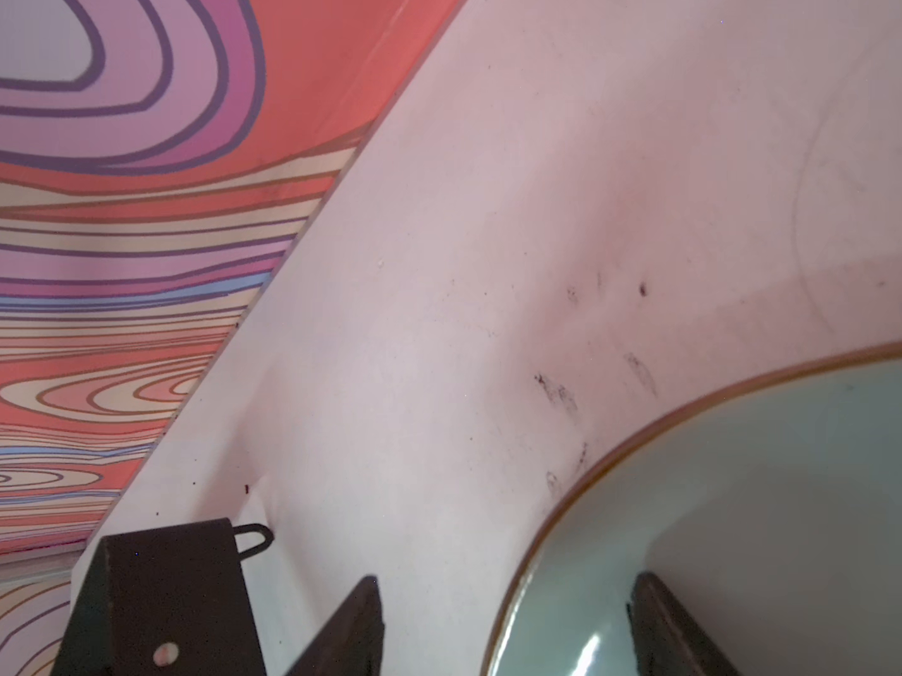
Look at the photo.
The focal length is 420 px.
how far left-right is the plate near (876, 511) relative to the hand
A rough figure will do. Write numbers in words. Seventy millimetres right.
